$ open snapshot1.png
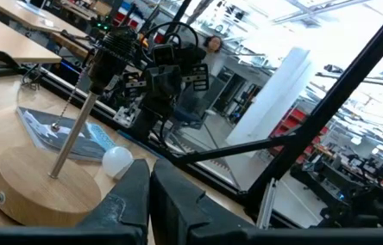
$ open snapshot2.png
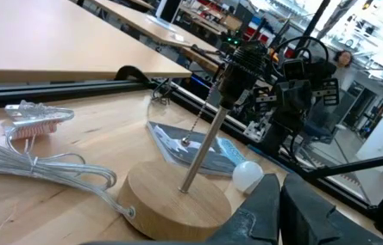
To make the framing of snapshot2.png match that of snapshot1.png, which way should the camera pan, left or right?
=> right
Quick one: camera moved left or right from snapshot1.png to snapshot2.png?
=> left
